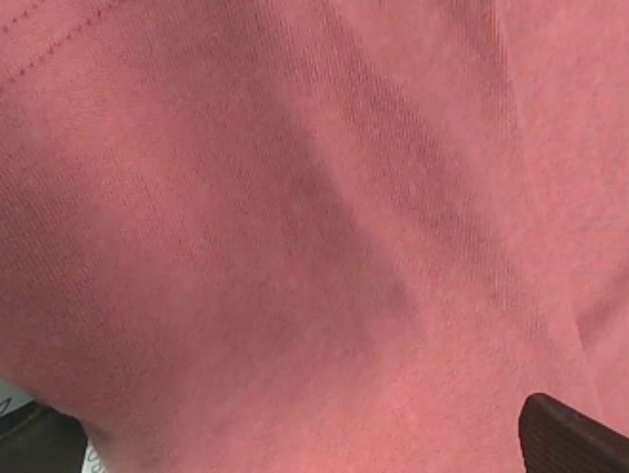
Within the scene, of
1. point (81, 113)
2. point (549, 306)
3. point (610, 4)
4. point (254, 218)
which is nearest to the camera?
point (81, 113)

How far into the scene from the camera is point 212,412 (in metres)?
0.160

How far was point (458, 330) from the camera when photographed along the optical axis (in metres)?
0.186

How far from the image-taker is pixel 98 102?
0.127 metres

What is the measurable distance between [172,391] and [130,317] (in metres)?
0.021

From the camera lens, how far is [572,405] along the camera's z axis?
0.217m

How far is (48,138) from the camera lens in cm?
12.3

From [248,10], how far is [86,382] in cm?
7.4

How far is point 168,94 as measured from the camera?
134 millimetres

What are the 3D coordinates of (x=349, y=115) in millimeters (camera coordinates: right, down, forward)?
(7, -24, 152)

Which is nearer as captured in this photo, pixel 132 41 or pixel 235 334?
pixel 132 41

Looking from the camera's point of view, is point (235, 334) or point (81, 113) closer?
point (81, 113)

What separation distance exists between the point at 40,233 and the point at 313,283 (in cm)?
5.9

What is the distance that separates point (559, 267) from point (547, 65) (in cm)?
5.3

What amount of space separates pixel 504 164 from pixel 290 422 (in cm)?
7.7

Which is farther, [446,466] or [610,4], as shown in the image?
[446,466]

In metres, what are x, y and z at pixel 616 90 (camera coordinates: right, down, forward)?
(0.071, -0.034, 0.182)

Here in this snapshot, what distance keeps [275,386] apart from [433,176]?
0.191ft

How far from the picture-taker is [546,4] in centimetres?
16.5

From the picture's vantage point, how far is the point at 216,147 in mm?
141

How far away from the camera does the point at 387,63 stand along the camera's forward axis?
0.152m

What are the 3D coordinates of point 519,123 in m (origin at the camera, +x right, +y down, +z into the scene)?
(0.046, -0.025, 0.172)

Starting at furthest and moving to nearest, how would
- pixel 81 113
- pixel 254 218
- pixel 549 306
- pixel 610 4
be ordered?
pixel 549 306 > pixel 610 4 > pixel 254 218 > pixel 81 113
